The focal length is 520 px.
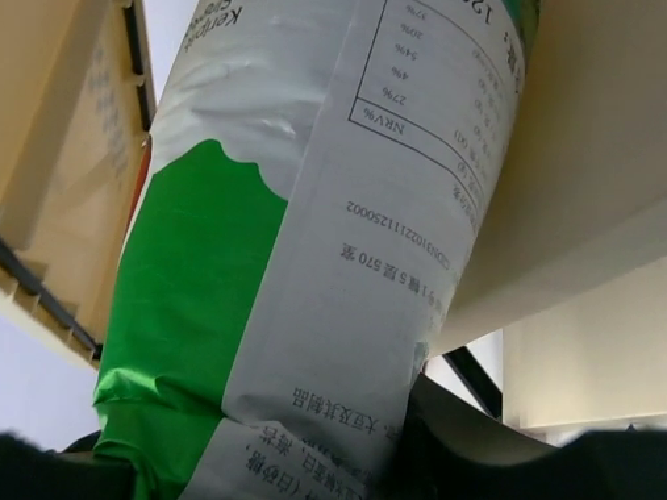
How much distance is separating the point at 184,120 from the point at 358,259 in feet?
0.130

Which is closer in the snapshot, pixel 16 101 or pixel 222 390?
pixel 222 390

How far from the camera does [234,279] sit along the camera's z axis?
0.079 m

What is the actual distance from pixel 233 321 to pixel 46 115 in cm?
23.4

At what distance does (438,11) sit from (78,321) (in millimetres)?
323

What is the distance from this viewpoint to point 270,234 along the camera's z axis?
8.0 centimetres

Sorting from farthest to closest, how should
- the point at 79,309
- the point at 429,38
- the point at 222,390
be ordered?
1. the point at 79,309
2. the point at 429,38
3. the point at 222,390

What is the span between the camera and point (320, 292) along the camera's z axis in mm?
81

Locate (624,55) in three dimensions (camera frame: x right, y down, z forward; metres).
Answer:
(0.070, -0.046, 0.127)

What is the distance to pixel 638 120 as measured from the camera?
116 mm

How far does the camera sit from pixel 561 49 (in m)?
0.152

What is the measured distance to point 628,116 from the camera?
0.120 metres

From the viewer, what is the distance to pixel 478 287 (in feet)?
0.556

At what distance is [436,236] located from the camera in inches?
3.66

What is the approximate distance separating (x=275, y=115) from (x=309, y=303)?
32mm

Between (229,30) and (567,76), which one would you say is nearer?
(229,30)

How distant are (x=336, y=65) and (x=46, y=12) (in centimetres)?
23.3

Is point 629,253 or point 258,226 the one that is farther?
point 629,253

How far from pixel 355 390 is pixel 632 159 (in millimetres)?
81

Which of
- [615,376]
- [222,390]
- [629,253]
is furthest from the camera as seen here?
[615,376]

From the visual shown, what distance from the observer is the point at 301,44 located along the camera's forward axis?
91 mm

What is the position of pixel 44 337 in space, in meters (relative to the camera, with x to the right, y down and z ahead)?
(-0.176, 0.053, 0.303)

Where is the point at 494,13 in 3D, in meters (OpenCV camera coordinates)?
(0.031, -0.046, 0.103)
